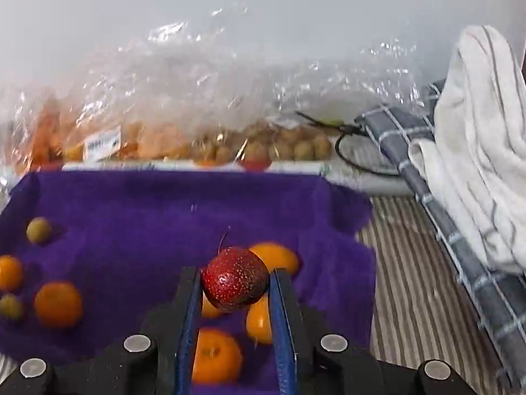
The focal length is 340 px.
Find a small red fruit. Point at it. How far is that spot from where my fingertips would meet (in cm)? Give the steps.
Where the fingertips would meet: at (237, 285), depth ~ 12.9 cm
Small red fruit: at (235, 278), depth ~ 11.2 cm
Forward = object depth - fingertip depth = 11.2 - 12.9 = -1.7 cm
Right of the fingertips ~ -0.1 cm
Down from the fingertips ~ -0.8 cm
Straight-line distance = sqrt(forward**2 + right**2 + down**2) = sqrt((-1.7)**2 + (-0.1)**2 + (-0.8)**2) = 1.9 cm
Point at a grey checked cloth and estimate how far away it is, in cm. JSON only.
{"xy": [505, 321], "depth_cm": 17.8}
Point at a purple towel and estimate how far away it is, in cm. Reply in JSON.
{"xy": [127, 230], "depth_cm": 32.5}
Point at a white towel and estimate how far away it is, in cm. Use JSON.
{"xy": [514, 197], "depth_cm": 20.3}
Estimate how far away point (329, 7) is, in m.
0.379
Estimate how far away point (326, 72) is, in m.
0.313
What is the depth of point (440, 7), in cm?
35.5
